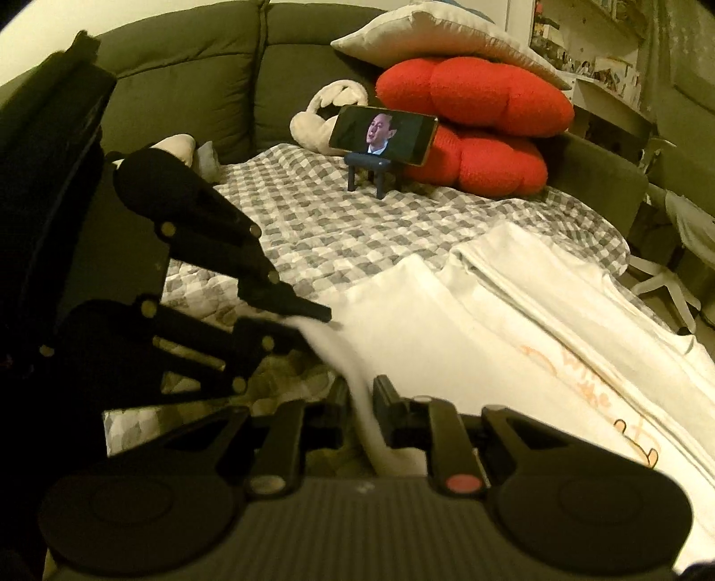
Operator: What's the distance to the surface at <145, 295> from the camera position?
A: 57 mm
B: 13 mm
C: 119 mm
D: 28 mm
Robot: C
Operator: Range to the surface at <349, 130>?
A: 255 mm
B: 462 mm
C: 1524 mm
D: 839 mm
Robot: B
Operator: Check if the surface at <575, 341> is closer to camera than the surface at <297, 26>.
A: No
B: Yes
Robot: B
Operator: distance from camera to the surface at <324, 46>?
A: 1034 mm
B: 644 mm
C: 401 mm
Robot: B
